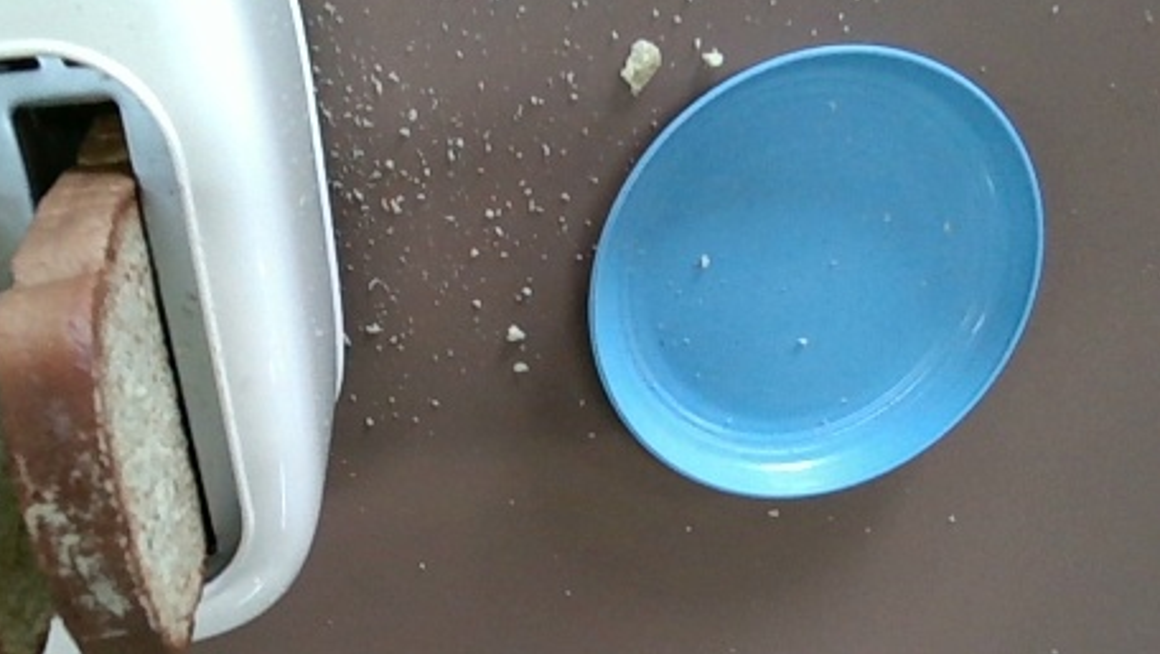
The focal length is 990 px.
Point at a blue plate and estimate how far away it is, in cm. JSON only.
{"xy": [817, 265], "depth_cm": 43.3}
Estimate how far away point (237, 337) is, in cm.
25.6
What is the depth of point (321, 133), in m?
0.392
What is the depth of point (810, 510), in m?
0.494
